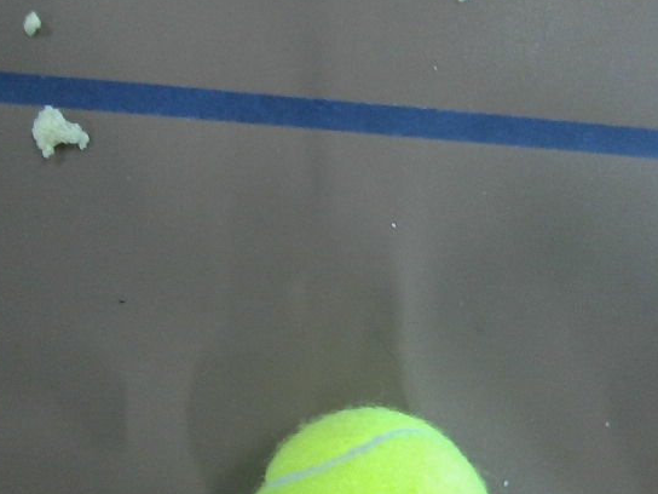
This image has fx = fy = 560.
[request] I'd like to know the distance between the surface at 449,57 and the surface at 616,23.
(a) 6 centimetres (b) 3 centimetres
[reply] a
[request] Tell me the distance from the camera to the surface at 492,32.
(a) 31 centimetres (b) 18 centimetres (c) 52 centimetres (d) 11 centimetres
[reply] b
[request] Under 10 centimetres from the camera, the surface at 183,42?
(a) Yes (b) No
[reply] b
